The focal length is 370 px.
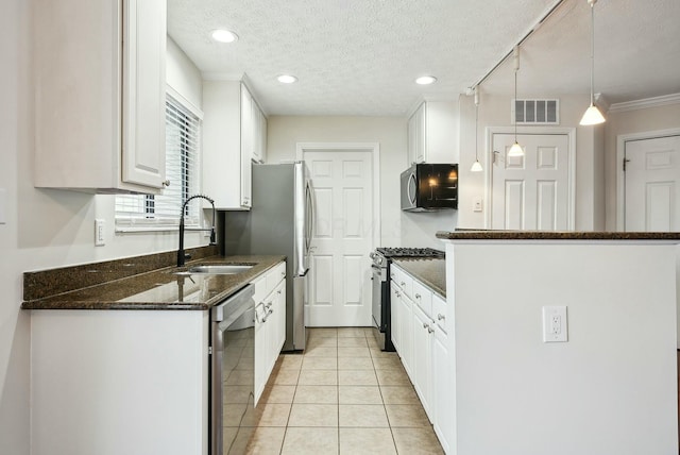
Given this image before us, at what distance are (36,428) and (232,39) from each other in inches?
90.3

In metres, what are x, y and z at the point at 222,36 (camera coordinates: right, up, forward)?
(-0.76, 1.24, 2.41)

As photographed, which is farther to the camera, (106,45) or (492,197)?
(492,197)

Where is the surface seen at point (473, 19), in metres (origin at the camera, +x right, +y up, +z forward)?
(0.81, 1.26, 2.25)

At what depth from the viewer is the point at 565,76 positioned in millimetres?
3135

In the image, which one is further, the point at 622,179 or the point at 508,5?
the point at 622,179

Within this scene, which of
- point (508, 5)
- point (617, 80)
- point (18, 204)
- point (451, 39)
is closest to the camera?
point (18, 204)

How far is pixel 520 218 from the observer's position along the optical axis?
142 inches

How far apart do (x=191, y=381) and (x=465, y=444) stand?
3.52 feet

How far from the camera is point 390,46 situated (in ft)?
8.43

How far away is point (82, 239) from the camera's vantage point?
1607mm

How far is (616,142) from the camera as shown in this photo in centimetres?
372

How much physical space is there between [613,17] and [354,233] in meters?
2.87

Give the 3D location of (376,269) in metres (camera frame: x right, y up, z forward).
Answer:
(0.36, -0.42, 3.69)

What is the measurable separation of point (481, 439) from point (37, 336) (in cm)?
170

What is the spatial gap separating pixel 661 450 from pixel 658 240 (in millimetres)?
822

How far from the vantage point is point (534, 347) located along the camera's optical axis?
1456 mm

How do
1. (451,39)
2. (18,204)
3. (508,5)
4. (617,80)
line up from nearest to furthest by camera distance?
(18,204), (508,5), (451,39), (617,80)

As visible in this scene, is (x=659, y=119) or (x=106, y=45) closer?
(x=106, y=45)

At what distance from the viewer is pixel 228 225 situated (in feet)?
11.3

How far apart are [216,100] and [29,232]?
203 cm

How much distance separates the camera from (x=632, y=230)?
362 cm

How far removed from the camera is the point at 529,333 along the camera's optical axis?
4.77 ft
